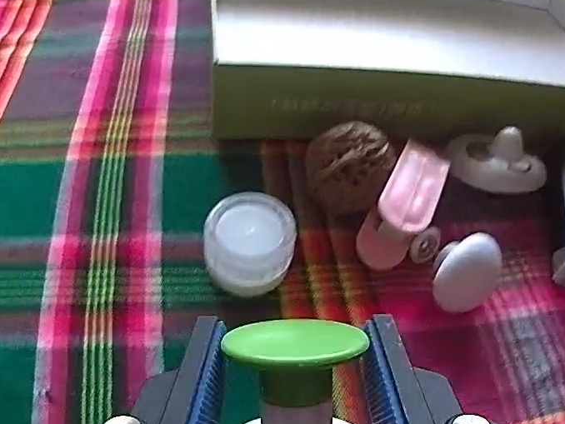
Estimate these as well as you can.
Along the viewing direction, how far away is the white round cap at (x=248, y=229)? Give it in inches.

Its depth is about 6.0 inches.

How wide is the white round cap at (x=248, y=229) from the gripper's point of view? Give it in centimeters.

Around 2.7 centimeters, I'd say.

